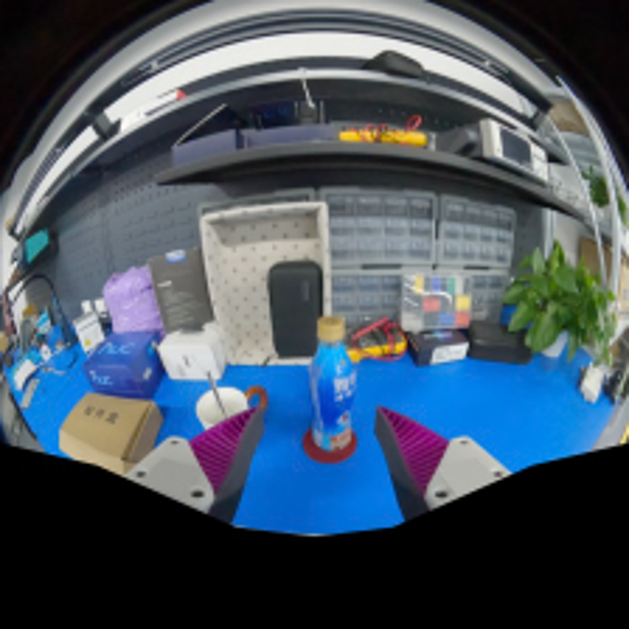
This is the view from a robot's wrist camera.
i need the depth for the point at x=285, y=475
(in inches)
11.9
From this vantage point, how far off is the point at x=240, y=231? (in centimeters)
50.7
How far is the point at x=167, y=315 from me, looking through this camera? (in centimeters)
51.9
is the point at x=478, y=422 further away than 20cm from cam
Yes.
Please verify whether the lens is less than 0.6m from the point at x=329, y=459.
Yes.
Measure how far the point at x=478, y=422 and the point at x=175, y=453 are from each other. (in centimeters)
47.2
